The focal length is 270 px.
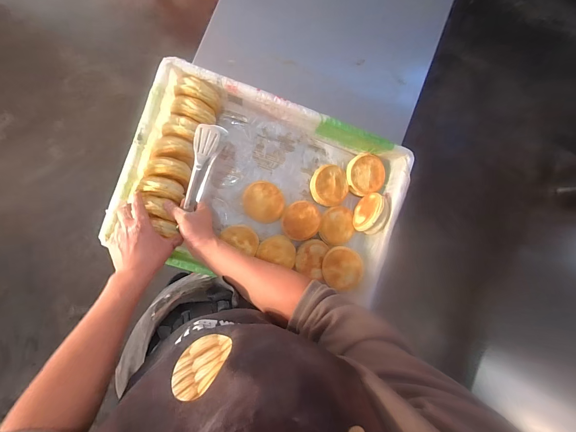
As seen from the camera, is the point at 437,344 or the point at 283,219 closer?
the point at 283,219

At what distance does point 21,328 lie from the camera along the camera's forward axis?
142.5cm

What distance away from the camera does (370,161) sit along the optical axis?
0.689 meters

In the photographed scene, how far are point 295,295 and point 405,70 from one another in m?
0.764

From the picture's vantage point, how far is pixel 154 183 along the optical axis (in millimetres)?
559

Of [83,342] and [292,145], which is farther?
[292,145]

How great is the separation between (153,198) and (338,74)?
73.2 cm

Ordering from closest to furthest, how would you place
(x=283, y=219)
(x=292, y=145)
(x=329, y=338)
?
(x=329, y=338) < (x=283, y=219) < (x=292, y=145)

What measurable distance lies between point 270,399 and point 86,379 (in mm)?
282

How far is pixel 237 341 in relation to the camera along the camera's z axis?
1.079 feet

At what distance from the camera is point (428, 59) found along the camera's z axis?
79.0 cm

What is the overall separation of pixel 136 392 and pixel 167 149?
44.1 centimetres

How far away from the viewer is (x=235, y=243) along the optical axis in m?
0.642

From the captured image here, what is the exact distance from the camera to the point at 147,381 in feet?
1.073

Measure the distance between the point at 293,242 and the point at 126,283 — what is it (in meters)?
0.379

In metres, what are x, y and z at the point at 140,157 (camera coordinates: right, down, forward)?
(-0.307, -0.123, 0.560)

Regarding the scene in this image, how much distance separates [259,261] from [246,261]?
2.5 centimetres

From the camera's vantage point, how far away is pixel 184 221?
1.732ft

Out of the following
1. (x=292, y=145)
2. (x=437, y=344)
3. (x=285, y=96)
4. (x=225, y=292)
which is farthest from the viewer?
(x=437, y=344)

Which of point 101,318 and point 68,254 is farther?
point 68,254

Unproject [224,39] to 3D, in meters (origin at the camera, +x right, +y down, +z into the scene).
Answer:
(-0.220, -0.615, 0.937)

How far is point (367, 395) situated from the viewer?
244mm

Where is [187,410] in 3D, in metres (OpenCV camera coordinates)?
(-0.103, 0.200, 0.276)
